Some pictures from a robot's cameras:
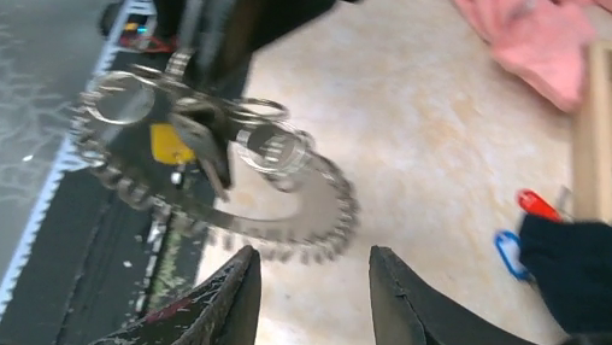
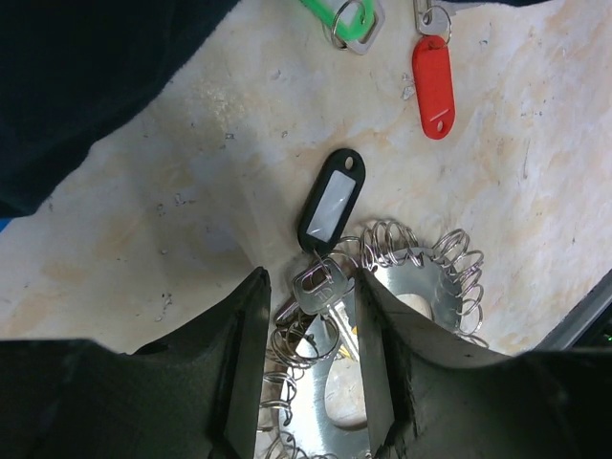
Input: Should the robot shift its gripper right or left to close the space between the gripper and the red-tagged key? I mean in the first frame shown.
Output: Right
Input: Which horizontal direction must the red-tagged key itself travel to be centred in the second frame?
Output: Left
